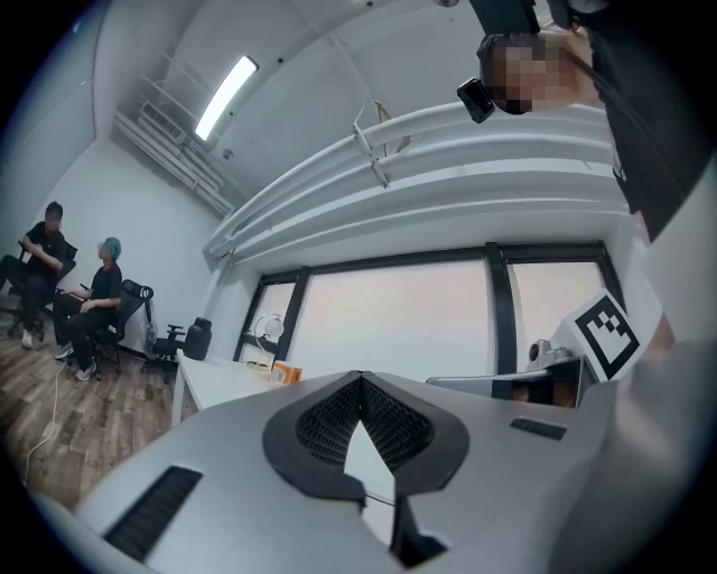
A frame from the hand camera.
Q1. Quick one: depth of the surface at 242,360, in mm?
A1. approximately 1833 millimetres

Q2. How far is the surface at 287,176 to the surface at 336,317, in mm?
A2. approximately 1156 millimetres

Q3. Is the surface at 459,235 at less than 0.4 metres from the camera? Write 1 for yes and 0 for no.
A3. 0

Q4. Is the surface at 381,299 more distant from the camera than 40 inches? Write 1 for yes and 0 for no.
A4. 1

